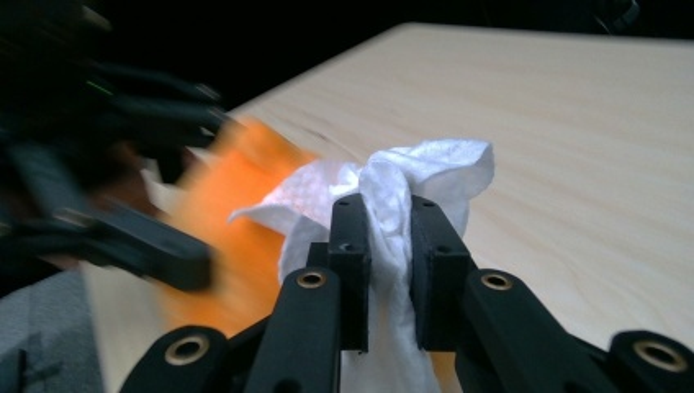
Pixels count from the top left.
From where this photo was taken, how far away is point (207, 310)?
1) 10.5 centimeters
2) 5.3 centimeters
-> 1
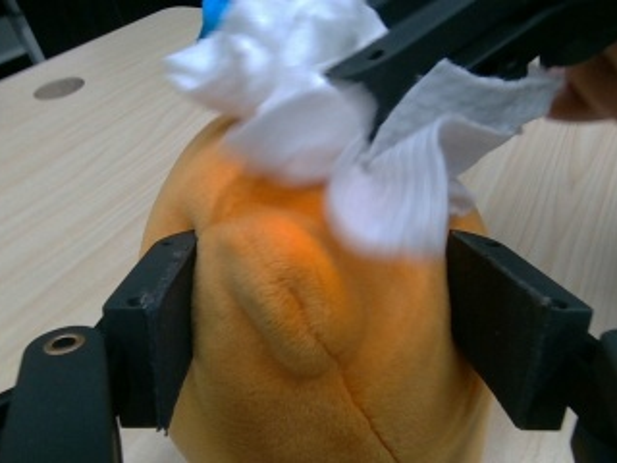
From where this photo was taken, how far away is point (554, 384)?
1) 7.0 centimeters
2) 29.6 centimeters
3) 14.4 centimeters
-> 1
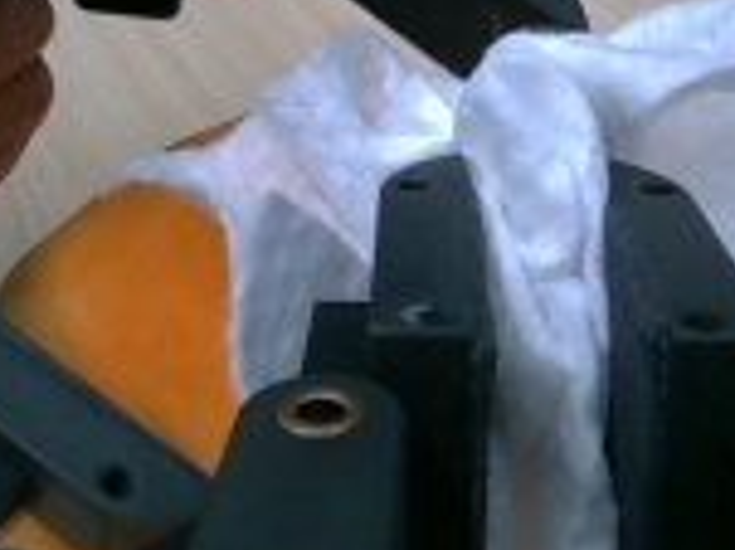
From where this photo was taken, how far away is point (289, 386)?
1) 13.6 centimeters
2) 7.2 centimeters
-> 2
